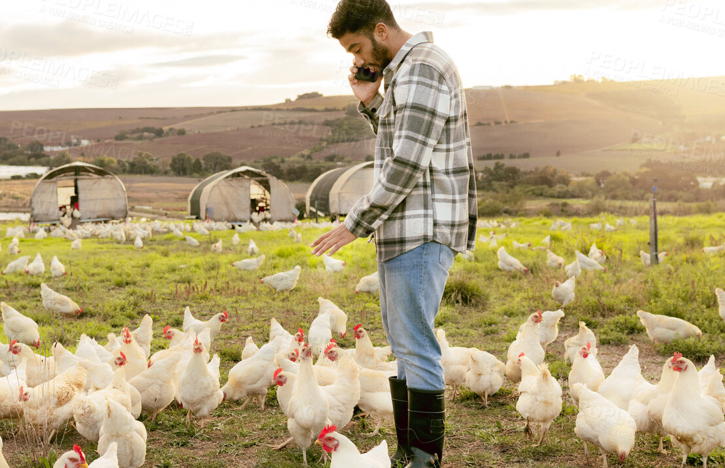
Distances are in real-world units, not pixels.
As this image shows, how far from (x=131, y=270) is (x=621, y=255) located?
10113 millimetres

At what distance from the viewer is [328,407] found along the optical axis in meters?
4.65

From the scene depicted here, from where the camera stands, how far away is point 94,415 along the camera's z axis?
181 inches

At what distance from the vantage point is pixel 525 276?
40.5 feet

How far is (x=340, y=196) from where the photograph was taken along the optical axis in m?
29.4

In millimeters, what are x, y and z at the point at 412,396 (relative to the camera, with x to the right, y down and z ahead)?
(299, 985, 4034)

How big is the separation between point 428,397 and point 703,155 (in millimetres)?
38263

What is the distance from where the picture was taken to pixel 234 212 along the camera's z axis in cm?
2894

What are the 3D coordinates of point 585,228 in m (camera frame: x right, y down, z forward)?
(6.99, -0.15, 21.73)

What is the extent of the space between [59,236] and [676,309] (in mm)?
19631

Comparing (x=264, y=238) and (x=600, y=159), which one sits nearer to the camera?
(x=264, y=238)

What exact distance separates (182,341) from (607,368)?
434 cm

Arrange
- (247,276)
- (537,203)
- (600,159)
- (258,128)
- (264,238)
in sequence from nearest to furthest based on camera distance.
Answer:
(247,276)
(264,238)
(537,203)
(600,159)
(258,128)

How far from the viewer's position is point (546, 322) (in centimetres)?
740

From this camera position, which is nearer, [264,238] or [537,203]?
[264,238]

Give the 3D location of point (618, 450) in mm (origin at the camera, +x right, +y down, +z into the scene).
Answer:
(1663, 1419, 4422)

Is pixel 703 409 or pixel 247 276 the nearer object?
pixel 703 409

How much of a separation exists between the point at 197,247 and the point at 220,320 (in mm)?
11280

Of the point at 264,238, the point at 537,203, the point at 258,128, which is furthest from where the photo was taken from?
the point at 258,128

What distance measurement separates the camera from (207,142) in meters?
50.5

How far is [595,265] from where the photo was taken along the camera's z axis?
1242 cm

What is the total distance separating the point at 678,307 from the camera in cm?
896

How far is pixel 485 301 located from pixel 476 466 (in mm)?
5802
